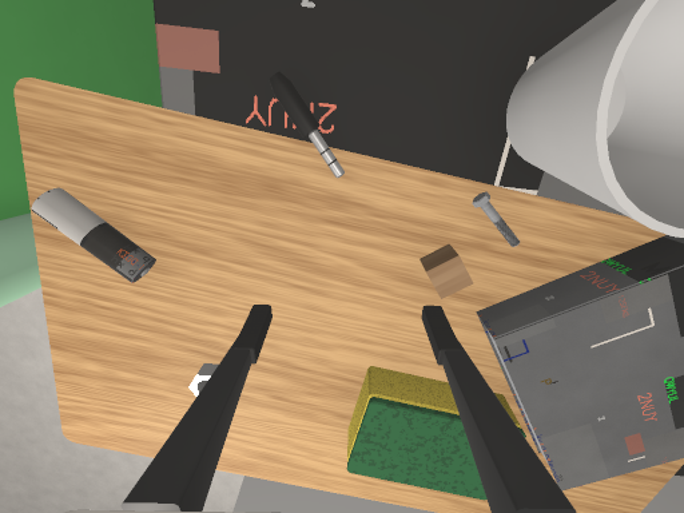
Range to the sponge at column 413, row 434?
0.222 m.
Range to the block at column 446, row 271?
0.194 m.
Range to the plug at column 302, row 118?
0.176 m.
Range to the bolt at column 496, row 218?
0.195 m.
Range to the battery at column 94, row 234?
0.199 m.
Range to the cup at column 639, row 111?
0.167 m.
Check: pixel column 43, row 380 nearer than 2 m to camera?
Yes.
